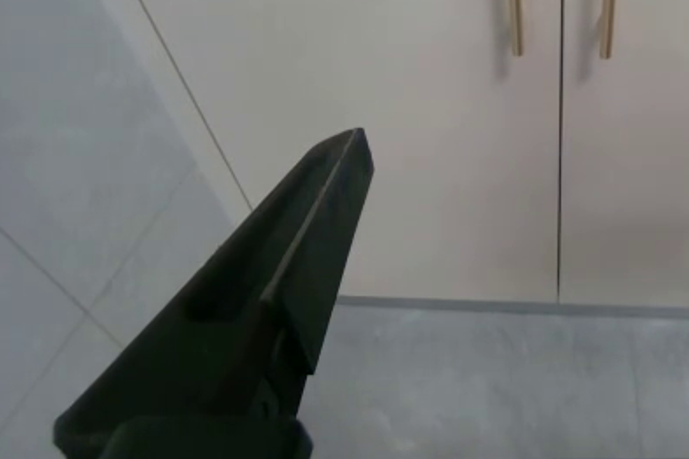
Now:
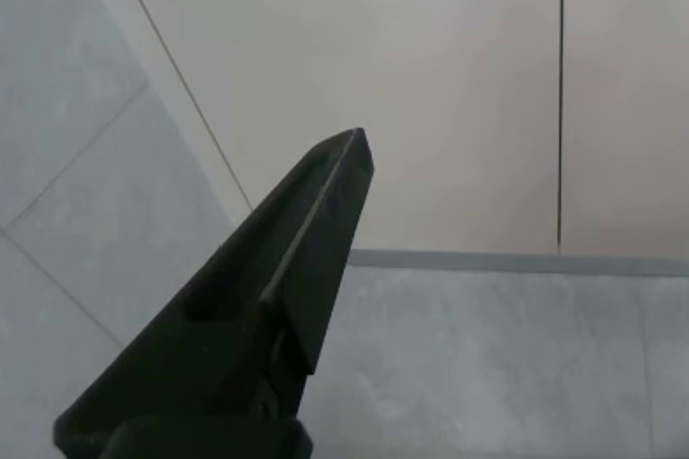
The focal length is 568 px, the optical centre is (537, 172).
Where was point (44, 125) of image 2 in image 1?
[111, 213]
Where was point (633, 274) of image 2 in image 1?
[627, 314]
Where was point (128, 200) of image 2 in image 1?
[177, 268]
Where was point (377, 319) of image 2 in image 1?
[392, 358]
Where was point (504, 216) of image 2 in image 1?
[508, 270]
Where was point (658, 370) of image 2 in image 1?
[648, 407]
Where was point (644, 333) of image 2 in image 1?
[636, 372]
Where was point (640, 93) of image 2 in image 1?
[630, 174]
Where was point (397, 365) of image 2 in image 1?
[411, 401]
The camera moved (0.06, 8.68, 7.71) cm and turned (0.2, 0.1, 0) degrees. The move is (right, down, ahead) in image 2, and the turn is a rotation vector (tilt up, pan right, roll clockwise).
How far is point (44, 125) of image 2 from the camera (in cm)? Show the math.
Match in image 1: (111, 213)
Lens distortion: too large to triangulate
Estimated depth ≈ 49.8 cm
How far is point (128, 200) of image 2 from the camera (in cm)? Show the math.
Match in image 1: (177, 268)
Lens distortion: small
Corrected for the turn = (177, 268) rotated by (-0.2, -0.1, 0) degrees = (175, 270)
Disparity in y = 270 − 200 = 70 px
Pixels from centre = 270 − 172 = 98 px
Depth = (focal length × move down − pixels from centre × move ahead) / disparity = (568 × 8.68 − 98 × 7.71) / 70 = (4930.24 − 755.58) / 70 = 4174.66 / 70 = 59.6 cm
